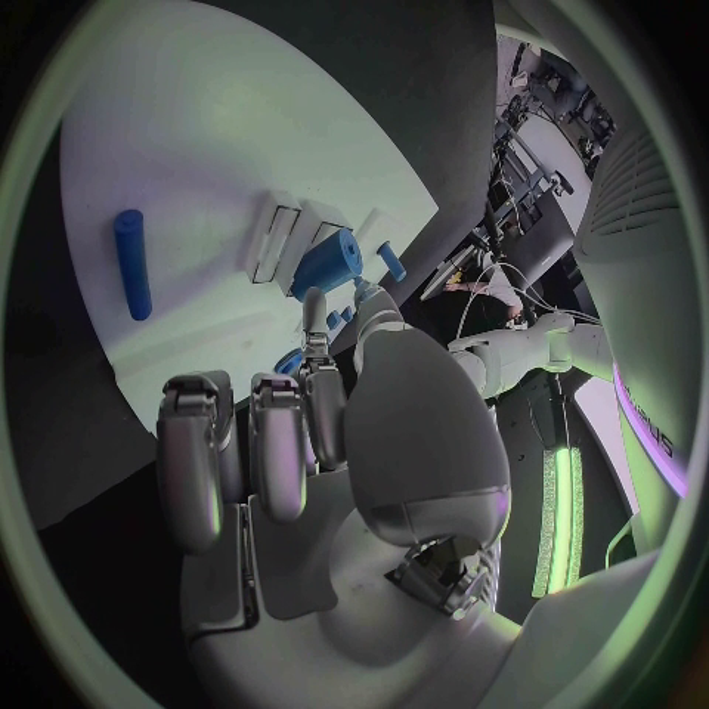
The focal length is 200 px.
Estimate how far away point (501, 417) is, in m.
2.356
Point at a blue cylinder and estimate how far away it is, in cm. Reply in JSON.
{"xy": [333, 262], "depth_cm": 13.9}
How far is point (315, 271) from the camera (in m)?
0.146
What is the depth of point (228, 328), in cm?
16.9
